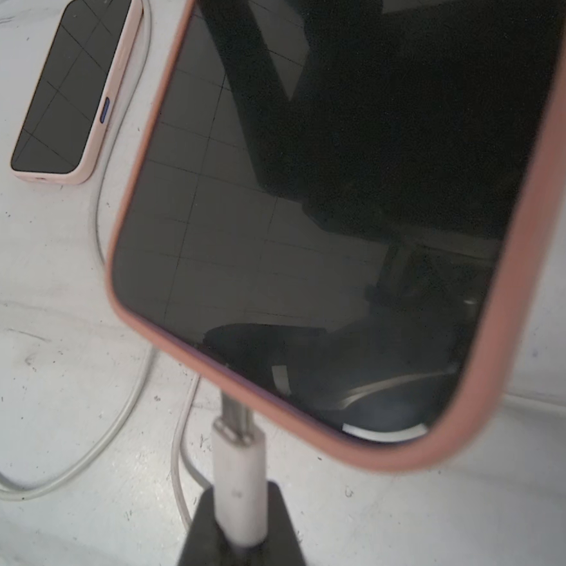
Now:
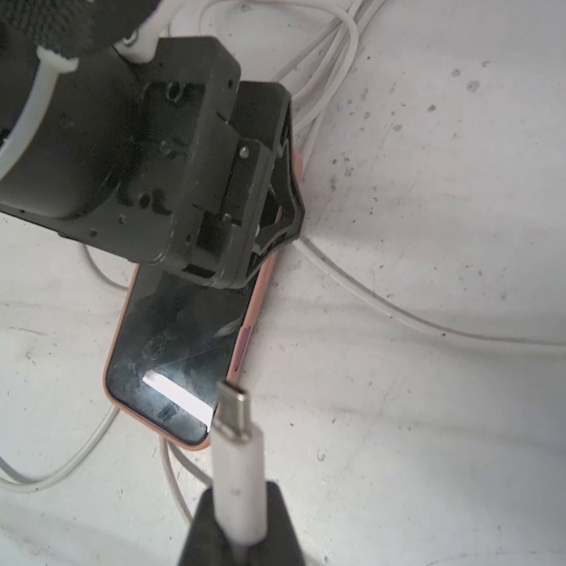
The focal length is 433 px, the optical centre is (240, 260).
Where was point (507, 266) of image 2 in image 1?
[538, 325]
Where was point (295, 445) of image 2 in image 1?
[322, 480]
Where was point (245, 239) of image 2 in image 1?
moved
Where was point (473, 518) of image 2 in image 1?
[498, 563]
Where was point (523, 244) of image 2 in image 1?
[555, 307]
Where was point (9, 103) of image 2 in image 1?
moved
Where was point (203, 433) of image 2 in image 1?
hidden
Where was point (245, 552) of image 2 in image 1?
on the gripper
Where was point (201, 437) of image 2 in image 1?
hidden
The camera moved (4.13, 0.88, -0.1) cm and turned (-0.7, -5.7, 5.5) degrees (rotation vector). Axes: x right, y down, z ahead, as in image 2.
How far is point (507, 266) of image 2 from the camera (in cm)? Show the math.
Same point in image 1: (538, 325)
Lens distortion: small
With the camera's turn undone = (538, 325) rotated by (0.7, 5.7, -5.5) degrees = (611, 291)
Shift in x = 611 − 507 = 104 px
Pixels from centre = 611 − 240 = 371 px
Depth = (focal length × move right − pixels from centre × move ahead) / shift = (433 × 4.13 − 371 × (-0.1)) / 104 = (1788.29 − (-37.1)) / 104 = 1825.39 / 104 = 17.6 cm
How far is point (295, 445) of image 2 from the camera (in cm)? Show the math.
Same point in image 1: (322, 480)
Lens distortion: small, but non-square pixels can throw off triangulation
Depth ≈ 19.7 cm
